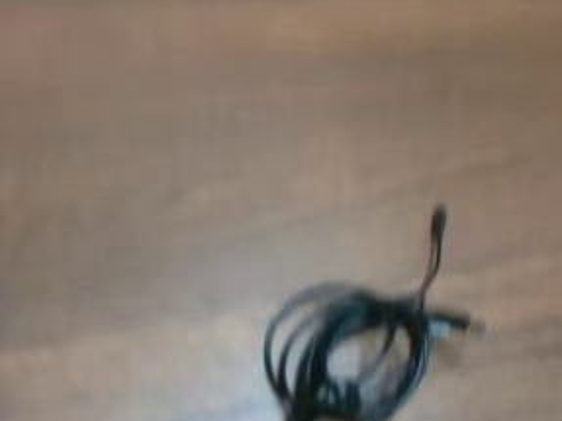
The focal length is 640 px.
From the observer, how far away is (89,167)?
1.822 feet

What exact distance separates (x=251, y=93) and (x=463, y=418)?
355mm

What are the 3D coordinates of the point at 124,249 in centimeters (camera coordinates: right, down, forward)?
(-12.5, 3.2, 51.9)

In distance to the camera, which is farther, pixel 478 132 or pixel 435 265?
pixel 478 132

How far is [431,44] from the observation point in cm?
70.7

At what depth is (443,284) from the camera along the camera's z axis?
0.54 meters

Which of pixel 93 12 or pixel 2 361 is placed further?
pixel 93 12

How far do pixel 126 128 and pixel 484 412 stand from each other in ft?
1.28

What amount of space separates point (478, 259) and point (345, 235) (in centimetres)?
12.3

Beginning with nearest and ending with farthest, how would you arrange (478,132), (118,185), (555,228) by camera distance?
(118,185)
(555,228)
(478,132)

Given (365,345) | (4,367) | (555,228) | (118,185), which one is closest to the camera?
(4,367)

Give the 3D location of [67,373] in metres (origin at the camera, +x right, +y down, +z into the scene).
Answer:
(-0.152, 0.117, 0.461)

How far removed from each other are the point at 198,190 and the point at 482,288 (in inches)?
10.33

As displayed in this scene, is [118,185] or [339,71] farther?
[339,71]

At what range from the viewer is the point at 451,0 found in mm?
753

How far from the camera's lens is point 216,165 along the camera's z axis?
1.890 ft

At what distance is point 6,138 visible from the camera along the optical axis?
1.834 feet

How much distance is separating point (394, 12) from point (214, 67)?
0.23 meters

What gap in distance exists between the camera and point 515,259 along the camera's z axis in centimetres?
56.9

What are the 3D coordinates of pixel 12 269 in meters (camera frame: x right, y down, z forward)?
(-0.205, 0.045, 0.497)

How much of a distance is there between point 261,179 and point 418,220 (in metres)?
0.15

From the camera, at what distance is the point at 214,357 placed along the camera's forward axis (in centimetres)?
48.2

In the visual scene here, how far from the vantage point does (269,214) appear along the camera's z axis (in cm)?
55.6
